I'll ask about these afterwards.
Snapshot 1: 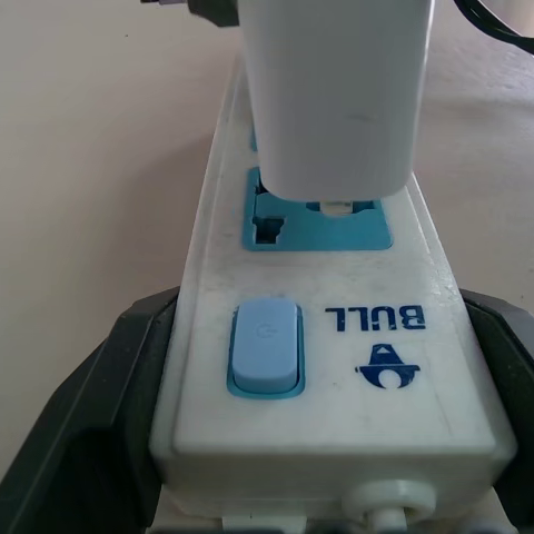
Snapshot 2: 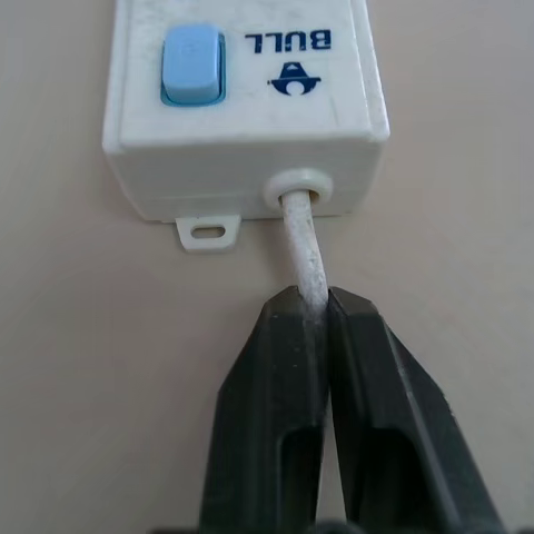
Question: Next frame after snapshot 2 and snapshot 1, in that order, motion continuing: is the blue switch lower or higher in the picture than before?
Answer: lower

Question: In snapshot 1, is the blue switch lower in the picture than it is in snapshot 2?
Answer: yes

